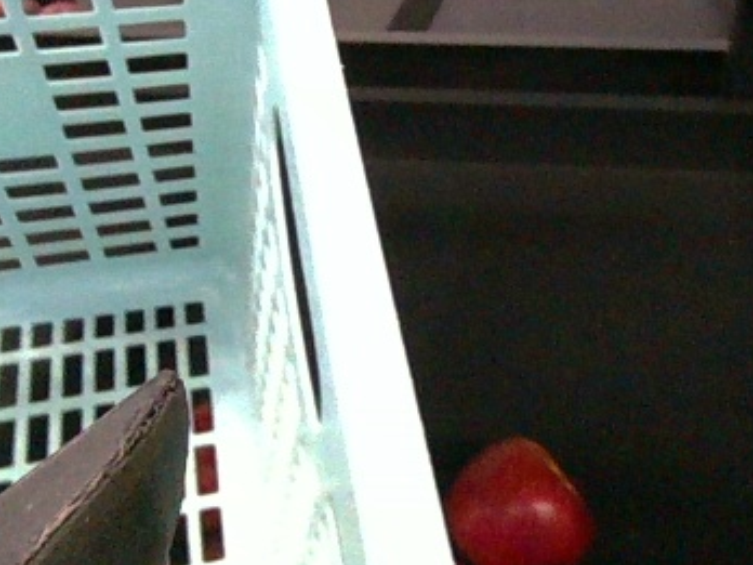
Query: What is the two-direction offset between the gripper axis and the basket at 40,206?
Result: 19.3 cm left / 11.1 cm down
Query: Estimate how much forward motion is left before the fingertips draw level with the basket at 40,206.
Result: 24.4 cm
